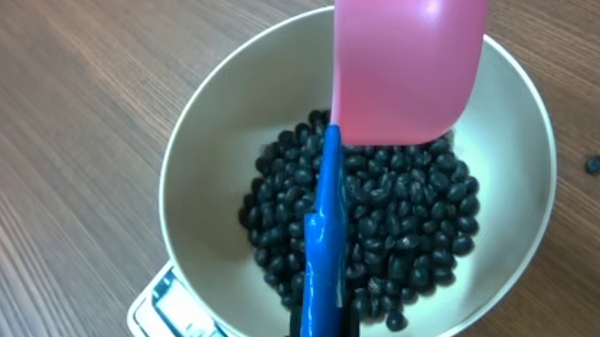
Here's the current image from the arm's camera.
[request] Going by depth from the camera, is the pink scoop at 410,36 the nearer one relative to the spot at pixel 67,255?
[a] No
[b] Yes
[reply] [b] Yes
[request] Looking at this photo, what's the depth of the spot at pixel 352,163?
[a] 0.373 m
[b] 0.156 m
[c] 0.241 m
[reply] [c] 0.241 m
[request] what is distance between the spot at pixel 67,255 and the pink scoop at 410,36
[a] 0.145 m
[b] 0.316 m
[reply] [b] 0.316 m
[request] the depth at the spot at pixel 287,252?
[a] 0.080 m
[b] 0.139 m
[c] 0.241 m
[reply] [c] 0.241 m
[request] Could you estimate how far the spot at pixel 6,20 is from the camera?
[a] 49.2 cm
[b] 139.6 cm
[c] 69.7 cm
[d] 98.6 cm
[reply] [a] 49.2 cm
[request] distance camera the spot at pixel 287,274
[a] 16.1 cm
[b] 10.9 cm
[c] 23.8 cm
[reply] [c] 23.8 cm
